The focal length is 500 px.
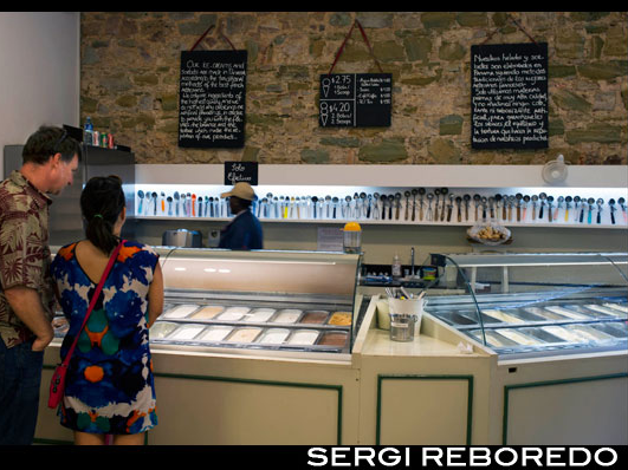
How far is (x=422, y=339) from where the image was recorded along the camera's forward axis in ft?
8.64

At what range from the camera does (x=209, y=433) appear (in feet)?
7.68

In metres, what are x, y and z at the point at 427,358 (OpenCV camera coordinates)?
(0.51, 0.56, 2.28)

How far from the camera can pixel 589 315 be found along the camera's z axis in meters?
2.81

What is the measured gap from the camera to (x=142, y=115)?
19.0ft

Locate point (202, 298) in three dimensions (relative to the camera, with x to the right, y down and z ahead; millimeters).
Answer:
(-649, 369, 2902)

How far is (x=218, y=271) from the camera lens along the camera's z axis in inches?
113

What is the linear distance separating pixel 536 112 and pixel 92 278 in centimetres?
493

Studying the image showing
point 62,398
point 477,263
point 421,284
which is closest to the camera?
point 62,398

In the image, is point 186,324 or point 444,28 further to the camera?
point 444,28

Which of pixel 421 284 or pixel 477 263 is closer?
pixel 477 263

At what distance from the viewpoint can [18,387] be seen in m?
1.89

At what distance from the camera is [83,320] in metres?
1.90

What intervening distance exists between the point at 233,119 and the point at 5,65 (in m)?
2.24

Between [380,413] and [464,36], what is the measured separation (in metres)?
4.56

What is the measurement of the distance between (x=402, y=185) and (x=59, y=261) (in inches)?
149

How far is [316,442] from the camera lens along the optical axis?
2259 millimetres

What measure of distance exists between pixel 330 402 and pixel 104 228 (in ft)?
4.02

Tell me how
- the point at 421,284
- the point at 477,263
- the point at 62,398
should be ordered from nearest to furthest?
the point at 62,398, the point at 477,263, the point at 421,284

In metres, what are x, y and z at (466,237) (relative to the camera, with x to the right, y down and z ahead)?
(1.61, 0.03, 5.32)

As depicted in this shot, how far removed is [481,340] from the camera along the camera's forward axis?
2476mm

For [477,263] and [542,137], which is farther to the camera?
[542,137]

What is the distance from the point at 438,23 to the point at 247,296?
412 cm
